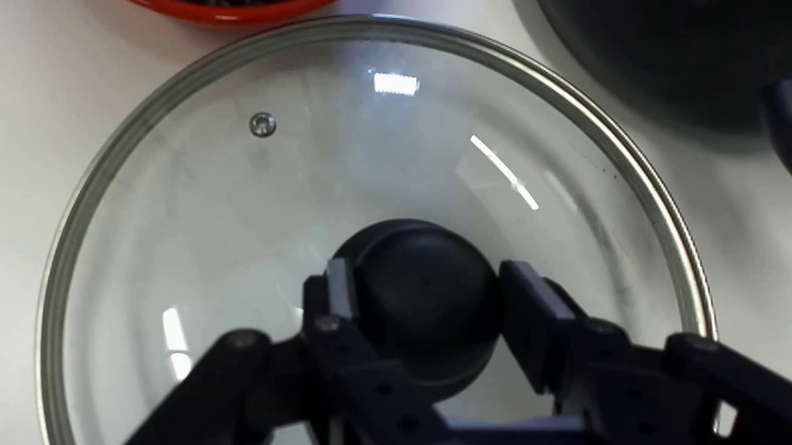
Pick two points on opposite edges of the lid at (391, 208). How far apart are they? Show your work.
Actual size ~ 24.0 cm
Edge pixels: (42, 296), (635, 147)
Apparent size = sqrt((635 - 42)**2 + (296 - 147)**2) = 611 px
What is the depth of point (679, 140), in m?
0.288
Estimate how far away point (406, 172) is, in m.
0.246
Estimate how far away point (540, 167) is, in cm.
25.5
